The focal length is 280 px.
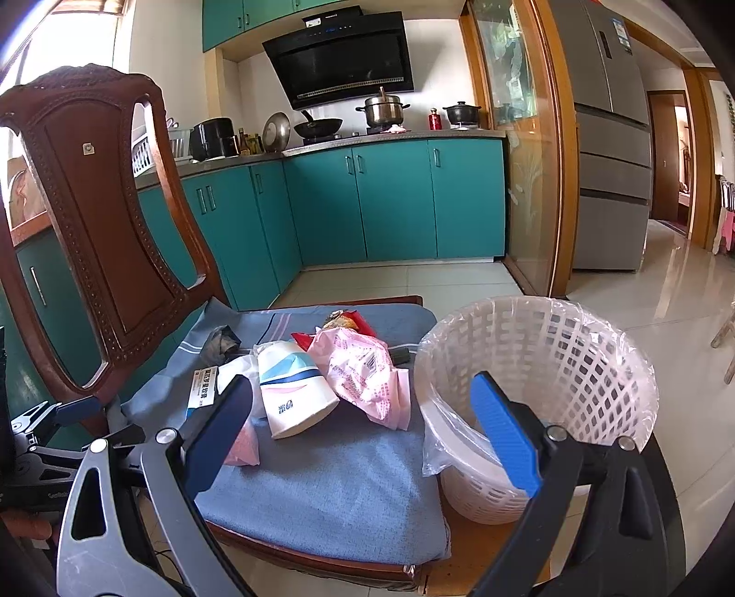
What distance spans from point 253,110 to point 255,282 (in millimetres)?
1506

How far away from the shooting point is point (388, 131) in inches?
52.87

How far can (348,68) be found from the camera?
1.414 metres

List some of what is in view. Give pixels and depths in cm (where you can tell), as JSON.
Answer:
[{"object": "tiled floor", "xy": [643, 294]}, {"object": "cushion", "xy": [331, 481], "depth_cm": 21.5}, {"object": "waste basket", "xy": [542, 367], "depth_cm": 35.6}, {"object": "paper cup", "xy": [294, 390], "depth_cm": 25.6}, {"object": "ointment box", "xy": [202, 388], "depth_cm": 31.9}]

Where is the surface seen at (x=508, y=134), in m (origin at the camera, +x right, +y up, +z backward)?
(0.779, 0.886, -1.192)

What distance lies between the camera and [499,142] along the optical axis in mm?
1234

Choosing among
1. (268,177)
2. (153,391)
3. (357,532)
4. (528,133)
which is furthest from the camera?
(268,177)

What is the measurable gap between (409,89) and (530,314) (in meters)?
1.858

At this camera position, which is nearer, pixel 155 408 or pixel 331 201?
pixel 155 408

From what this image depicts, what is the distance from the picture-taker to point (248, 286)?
47.37 inches

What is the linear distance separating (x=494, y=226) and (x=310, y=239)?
43.33 inches

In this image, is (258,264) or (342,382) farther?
(258,264)

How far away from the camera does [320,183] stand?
150.9 cm

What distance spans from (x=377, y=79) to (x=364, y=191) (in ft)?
2.936

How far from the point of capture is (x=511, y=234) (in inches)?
55.92

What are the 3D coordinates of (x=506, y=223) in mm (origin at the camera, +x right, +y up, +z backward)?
(825, 436, -1455)

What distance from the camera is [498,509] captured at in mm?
206

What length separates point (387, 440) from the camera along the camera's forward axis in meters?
0.248
